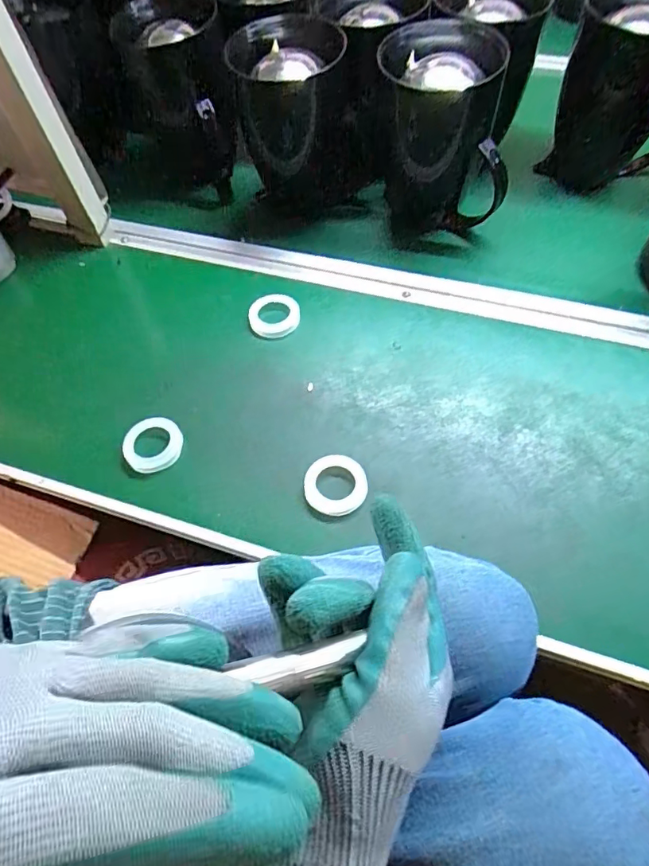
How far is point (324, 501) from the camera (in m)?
0.488
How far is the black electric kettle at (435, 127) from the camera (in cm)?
61.5
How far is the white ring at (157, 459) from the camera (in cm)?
51.8
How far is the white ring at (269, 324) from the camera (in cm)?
60.5
